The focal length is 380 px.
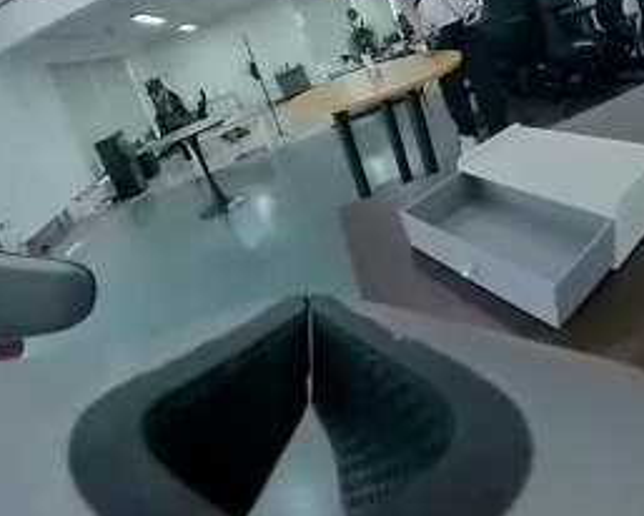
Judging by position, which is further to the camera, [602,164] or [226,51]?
[226,51]

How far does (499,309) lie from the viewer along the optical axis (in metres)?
0.415

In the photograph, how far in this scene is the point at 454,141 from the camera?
271.3 cm

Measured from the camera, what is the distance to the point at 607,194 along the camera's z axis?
35.9cm

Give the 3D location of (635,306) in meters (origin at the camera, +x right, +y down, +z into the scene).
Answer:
(0.307, 0.071, 0.335)

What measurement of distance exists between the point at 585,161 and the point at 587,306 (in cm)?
18.5

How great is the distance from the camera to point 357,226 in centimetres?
66.5

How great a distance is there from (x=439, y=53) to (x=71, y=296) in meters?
2.176

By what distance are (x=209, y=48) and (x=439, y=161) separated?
3.873m

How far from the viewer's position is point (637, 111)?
589 millimetres

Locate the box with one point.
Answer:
[545, 209]

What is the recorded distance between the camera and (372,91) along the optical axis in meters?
1.609

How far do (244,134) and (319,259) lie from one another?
3.178 m

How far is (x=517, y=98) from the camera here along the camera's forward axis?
285.0 centimetres

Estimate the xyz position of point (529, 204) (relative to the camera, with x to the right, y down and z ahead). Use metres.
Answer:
(0.279, -0.058, 0.477)

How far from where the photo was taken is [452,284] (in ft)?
1.556

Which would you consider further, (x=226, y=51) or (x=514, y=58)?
(x=226, y=51)
